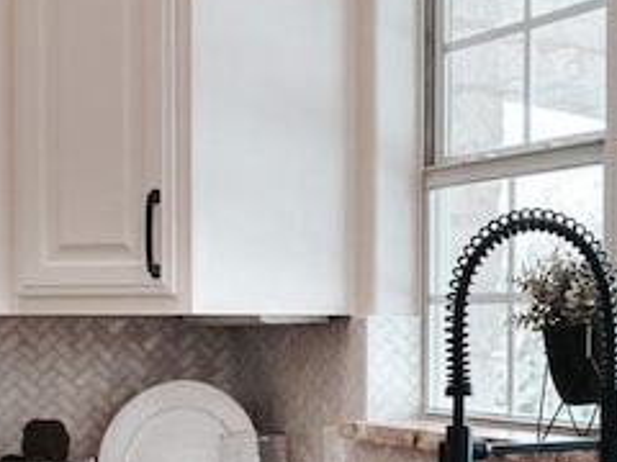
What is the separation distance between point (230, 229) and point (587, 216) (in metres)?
0.65

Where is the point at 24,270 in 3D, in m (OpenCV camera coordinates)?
(-0.50, 0.07, 2.83)

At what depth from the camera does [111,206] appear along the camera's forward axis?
2765mm

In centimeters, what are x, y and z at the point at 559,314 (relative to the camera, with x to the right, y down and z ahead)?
(36, 12, 218)

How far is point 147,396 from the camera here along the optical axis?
3.11m

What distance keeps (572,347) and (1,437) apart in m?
1.38

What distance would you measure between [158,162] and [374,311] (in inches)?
18.6

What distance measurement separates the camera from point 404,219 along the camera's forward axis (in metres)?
2.88

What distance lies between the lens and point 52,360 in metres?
3.17

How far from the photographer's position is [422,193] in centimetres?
289

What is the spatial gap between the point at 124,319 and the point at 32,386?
0.77ft

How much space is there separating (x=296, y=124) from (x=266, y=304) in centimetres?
34

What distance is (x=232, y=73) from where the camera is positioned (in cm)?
276

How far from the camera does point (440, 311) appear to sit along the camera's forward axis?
2860 millimetres

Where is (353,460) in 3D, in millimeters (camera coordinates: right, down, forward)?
(82, 428, 2855)

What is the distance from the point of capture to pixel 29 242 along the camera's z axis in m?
2.84

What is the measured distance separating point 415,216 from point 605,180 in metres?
0.60

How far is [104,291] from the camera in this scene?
2.76 meters
